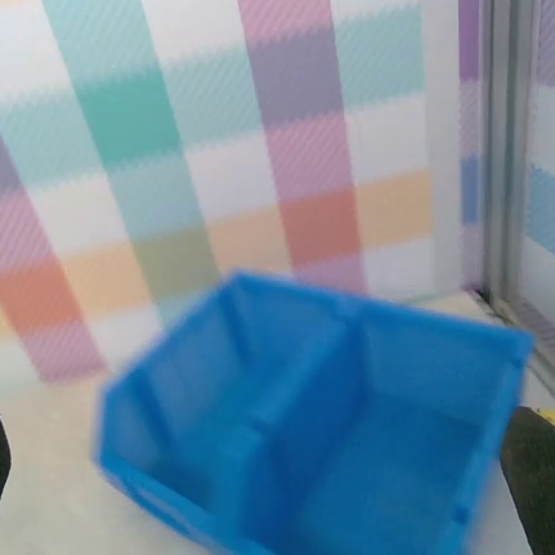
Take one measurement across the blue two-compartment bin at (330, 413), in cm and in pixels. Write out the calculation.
Actual size: about 30.6 cm
Edge pixels: (112, 385), (491, 466)
Size in the image = sqrt((491 - 112)^2 + (466 - 385)^2) = 388 px
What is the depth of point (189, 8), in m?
0.476
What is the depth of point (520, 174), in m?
0.557
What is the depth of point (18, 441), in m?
0.585
